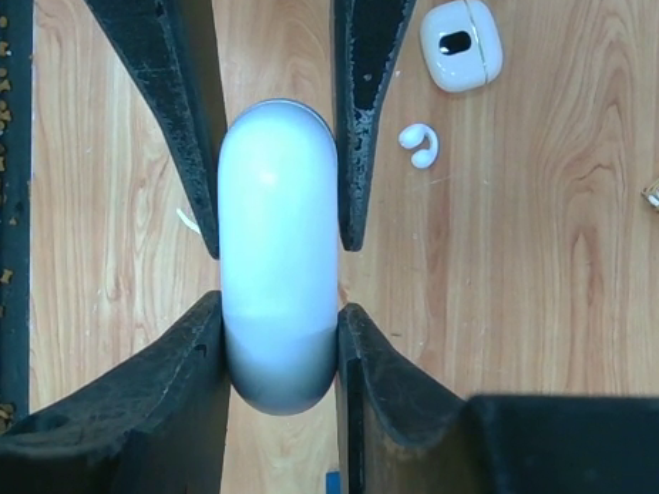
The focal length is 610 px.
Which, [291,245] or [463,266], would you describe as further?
[463,266]

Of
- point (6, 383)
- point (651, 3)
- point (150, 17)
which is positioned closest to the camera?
point (150, 17)

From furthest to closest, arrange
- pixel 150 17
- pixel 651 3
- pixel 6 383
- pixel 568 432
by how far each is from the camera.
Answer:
pixel 6 383 → pixel 651 3 → pixel 150 17 → pixel 568 432

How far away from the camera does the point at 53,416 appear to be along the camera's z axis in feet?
0.253

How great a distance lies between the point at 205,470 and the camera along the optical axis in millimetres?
101

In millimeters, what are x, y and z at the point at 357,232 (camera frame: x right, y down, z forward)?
(6, -3, 141)

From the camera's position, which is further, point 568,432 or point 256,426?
point 256,426

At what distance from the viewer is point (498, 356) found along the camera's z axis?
0.400 meters

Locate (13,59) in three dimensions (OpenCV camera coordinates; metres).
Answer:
(-0.215, -0.128, 0.403)

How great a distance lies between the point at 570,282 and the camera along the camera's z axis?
39.8 cm

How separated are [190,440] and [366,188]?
0.219 feet

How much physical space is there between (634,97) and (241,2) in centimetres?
25.8

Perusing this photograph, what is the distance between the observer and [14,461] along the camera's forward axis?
42 millimetres

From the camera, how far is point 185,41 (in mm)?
111

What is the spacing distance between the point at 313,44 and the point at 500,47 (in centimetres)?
11.5

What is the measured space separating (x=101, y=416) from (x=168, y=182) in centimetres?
32.9

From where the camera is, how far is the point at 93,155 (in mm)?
391

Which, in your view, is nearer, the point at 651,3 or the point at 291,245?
the point at 291,245

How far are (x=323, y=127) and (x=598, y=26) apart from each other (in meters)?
0.340

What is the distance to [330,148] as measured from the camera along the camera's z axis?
119 millimetres

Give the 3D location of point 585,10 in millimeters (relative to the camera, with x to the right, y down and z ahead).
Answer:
(162, -150, 388)

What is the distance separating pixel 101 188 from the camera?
392 millimetres
